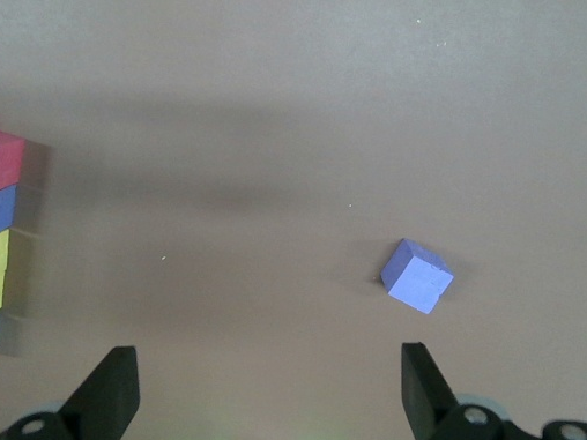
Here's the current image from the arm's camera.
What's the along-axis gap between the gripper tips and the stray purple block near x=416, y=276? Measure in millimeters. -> Looks like 363 mm.
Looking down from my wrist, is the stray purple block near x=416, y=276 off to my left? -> nope
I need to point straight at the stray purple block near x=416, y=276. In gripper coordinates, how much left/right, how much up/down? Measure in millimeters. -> Move the gripper 153 mm right and 91 mm down.
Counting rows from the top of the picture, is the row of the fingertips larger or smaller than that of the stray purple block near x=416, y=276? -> The row number is larger for the fingertips.
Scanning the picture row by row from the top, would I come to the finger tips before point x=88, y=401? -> Yep.
